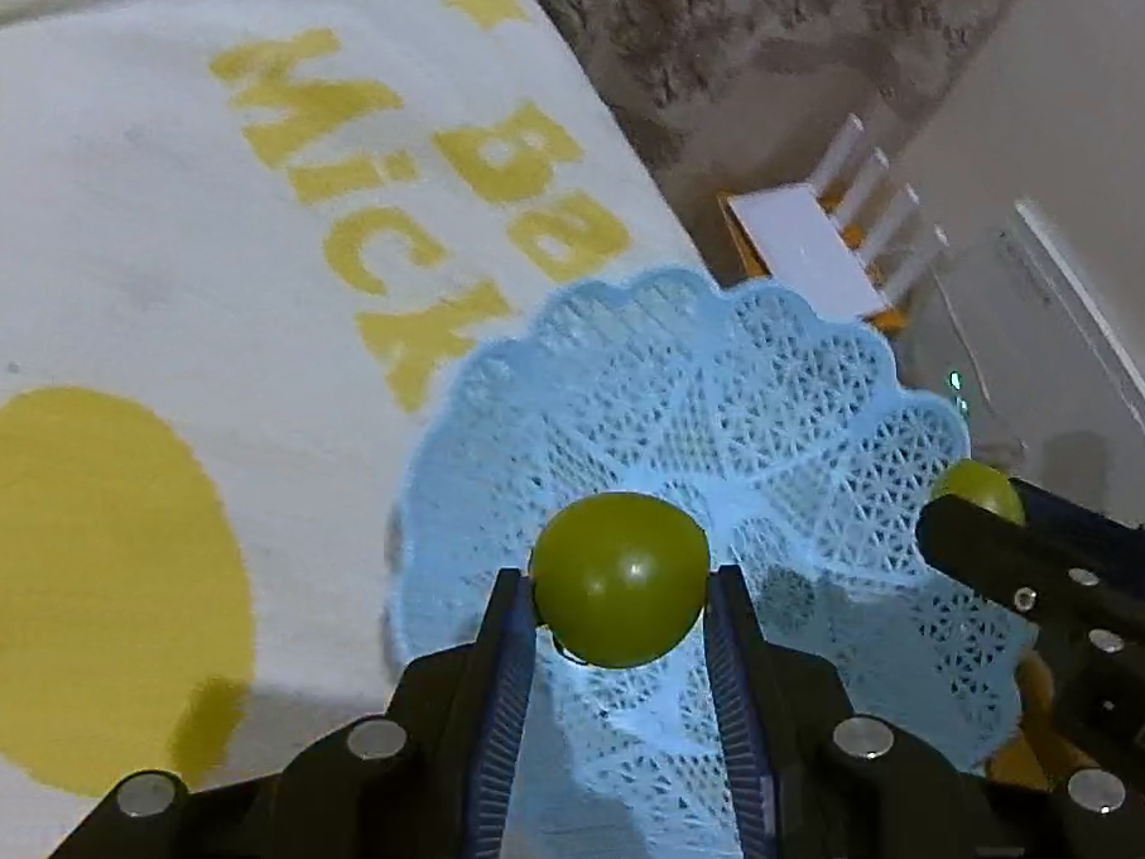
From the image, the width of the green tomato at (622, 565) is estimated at 2.8 cm.
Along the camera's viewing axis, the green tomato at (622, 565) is 12.0 cm out.
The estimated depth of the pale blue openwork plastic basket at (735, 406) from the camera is 29.6 cm.
